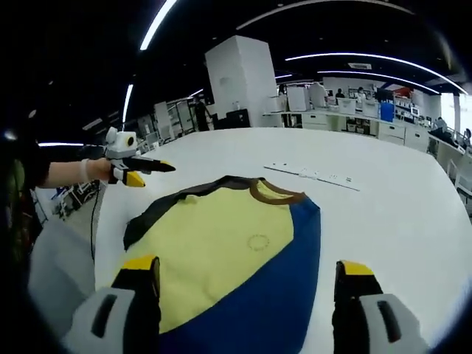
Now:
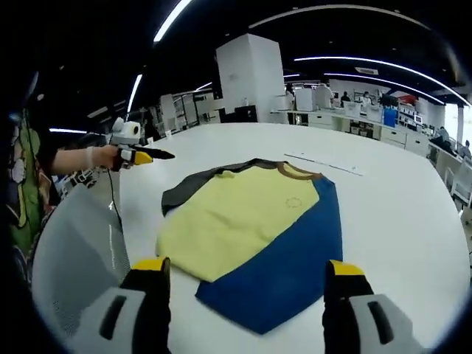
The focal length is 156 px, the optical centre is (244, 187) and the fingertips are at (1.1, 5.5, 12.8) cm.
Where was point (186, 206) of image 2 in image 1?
[141, 243]
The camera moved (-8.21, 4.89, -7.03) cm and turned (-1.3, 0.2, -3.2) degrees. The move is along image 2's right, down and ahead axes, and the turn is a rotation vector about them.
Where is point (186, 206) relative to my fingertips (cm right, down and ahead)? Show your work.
In image 1: (141, 243)
Lens distortion: too large to triangulate
Depth by eye ≈ 30.8 cm
Right of the camera ≈ -12.1 cm
Down from the camera ≈ 4.0 cm
Offset = (right, down, depth) - fingertips = (-12.1, 4.0, 30.8) - (1.1, 5.5, 12.8) = (-13.2, -1.5, 18.0) cm
Would the fingertips close on that exact spot? no
